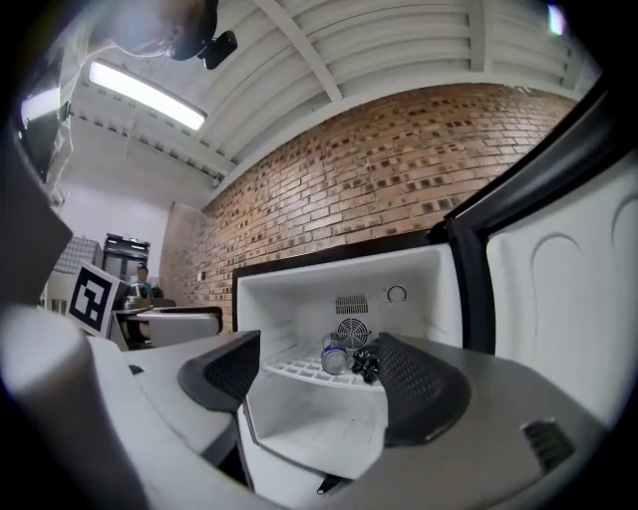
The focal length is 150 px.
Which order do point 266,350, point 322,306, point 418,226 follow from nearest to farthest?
point 266,350
point 322,306
point 418,226

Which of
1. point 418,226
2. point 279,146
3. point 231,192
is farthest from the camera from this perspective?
point 231,192

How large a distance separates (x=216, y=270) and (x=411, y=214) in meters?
1.675

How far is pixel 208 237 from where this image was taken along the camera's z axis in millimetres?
1596

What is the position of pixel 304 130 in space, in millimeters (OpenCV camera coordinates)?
(-144, -1129, 1104)

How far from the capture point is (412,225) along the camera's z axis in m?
0.599

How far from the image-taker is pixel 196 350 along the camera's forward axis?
0.157ft

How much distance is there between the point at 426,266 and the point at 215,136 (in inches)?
92.72

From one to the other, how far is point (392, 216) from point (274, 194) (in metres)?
0.874

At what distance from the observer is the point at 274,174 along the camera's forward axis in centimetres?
115.0

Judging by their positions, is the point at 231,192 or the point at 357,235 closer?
the point at 357,235

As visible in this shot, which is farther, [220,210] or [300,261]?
[220,210]

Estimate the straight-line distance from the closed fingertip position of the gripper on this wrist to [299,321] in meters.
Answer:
0.373

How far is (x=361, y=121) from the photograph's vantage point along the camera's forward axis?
83.7cm

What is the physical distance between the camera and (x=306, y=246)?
85.1 centimetres

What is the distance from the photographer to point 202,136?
4.116 feet

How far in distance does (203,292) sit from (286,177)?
5.041 feet

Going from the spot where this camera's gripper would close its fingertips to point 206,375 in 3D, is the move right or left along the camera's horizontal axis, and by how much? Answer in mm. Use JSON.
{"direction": "left", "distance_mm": 34}

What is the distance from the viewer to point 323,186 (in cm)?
87.4

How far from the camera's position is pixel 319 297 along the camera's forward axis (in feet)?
1.445

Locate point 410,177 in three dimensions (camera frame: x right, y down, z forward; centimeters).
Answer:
(44.7, -39.6, 63.2)

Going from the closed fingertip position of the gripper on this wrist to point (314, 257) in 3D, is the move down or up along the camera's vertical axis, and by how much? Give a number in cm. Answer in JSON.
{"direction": "up", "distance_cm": 5.2}

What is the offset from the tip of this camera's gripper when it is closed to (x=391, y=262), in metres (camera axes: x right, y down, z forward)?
(0.102, -0.045, 0.084)

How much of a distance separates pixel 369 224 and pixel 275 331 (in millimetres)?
600

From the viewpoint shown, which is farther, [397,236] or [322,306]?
[322,306]

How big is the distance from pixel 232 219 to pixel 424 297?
62.97 inches

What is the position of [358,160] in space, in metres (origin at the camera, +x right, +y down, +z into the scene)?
(0.225, -0.574, 0.790)
